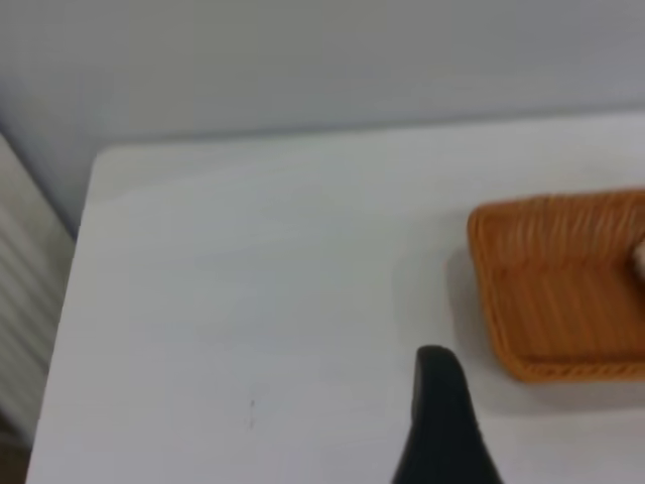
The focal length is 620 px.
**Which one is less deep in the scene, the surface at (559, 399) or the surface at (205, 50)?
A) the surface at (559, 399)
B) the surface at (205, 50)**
A) the surface at (559, 399)

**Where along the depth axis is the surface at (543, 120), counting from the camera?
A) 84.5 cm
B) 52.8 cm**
A) 84.5 cm

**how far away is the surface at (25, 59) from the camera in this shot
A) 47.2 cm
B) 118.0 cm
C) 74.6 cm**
C) 74.6 cm

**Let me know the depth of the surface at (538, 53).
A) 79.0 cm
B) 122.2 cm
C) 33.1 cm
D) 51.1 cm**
A) 79.0 cm

